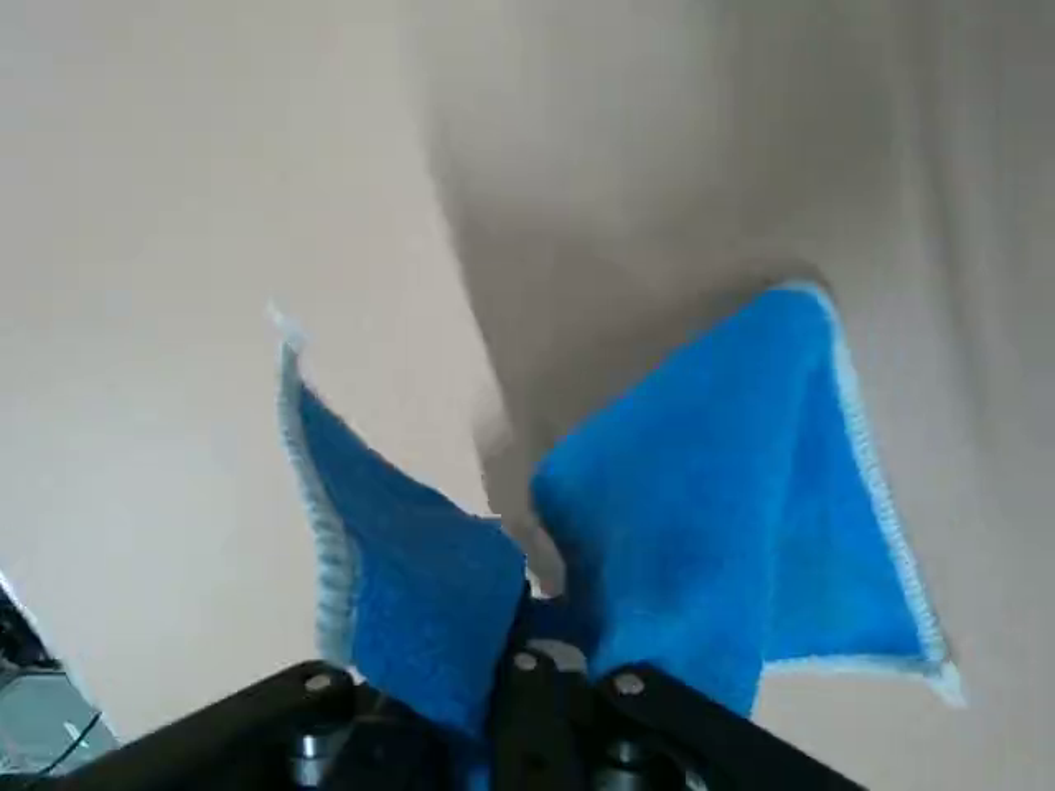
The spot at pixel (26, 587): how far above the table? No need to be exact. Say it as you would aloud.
zero centimetres
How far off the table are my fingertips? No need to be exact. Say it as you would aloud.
seven centimetres
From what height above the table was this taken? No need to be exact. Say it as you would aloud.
eighteen centimetres
